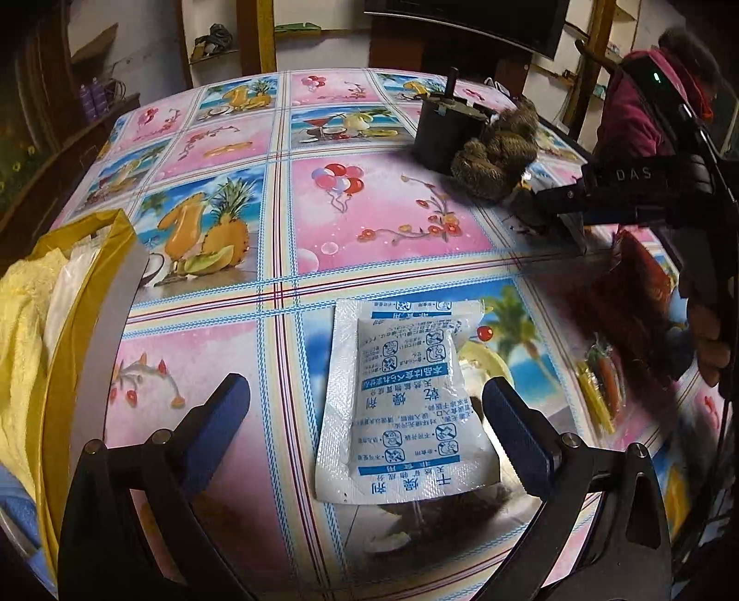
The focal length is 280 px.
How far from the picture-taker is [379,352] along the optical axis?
122mm

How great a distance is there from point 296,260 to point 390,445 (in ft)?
0.35

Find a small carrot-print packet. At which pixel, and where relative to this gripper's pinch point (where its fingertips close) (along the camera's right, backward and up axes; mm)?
[601, 384], offset (129, 19, -10)

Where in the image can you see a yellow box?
[99,296]

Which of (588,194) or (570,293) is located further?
(570,293)

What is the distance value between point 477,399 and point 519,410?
36 mm

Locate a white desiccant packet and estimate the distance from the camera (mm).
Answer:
(397, 407), 106 mm

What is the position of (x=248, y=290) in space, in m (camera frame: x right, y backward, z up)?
(-0.062, -0.142, 0.006)

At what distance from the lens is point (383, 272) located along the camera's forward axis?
153mm

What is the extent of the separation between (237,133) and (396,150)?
18.2 centimetres

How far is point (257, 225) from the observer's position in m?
0.17

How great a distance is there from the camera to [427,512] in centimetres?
8.8

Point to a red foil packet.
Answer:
(633, 287)

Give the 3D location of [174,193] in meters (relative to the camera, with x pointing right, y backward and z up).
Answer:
(-0.165, -0.192, 0.094)

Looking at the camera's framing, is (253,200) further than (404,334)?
Yes

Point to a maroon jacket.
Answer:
(627, 118)

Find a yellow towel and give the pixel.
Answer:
[23, 324]

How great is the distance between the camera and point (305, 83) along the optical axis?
1.114 ft

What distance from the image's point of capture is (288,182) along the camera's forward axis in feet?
0.64

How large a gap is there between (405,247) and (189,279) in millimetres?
130

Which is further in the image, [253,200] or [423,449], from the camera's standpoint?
[253,200]

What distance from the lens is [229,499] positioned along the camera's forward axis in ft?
0.28

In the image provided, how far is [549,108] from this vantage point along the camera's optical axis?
1438mm
